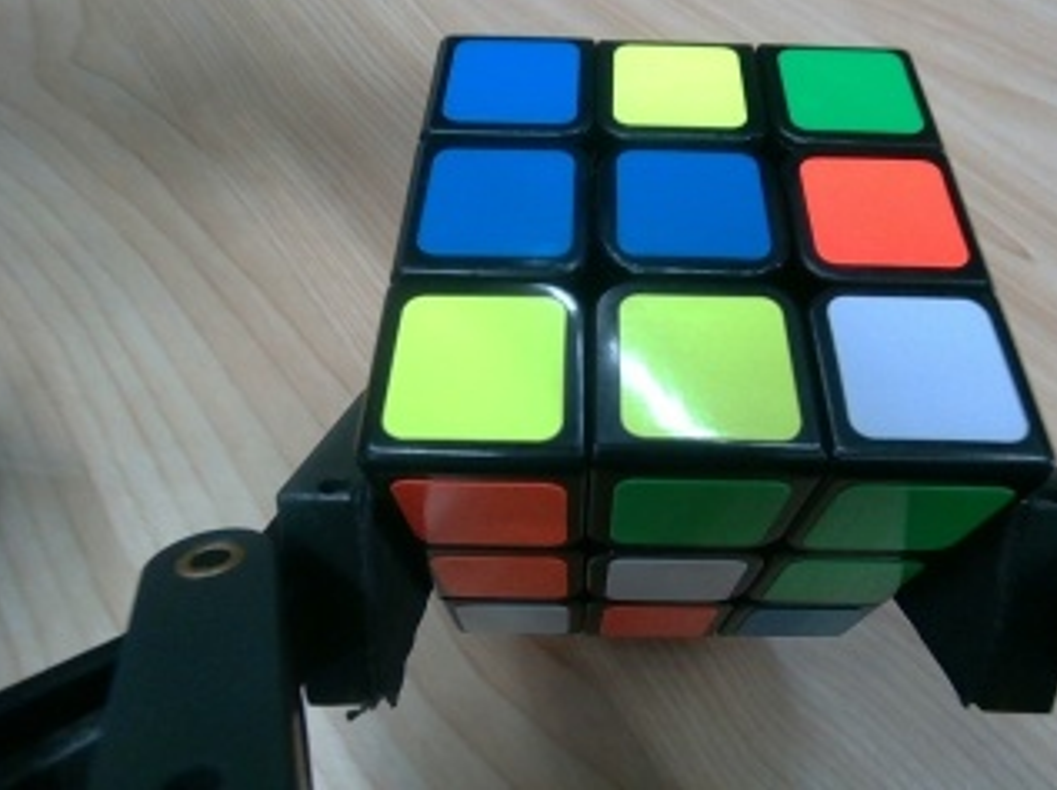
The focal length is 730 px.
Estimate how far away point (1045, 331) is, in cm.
16.9
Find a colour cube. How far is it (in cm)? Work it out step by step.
Pixel: (701, 411)
Opposite edges: (381, 331), (1011, 347)
Span in pixels = sqrt((1011 - 381)^2 + (347 - 331)^2) = 630 px
True span: about 4.9 cm
Distance = focal length * true span / span in pixels = 730 * 4.9 / 630 = 5.7 cm
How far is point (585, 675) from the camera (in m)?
0.121
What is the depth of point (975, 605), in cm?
6.6
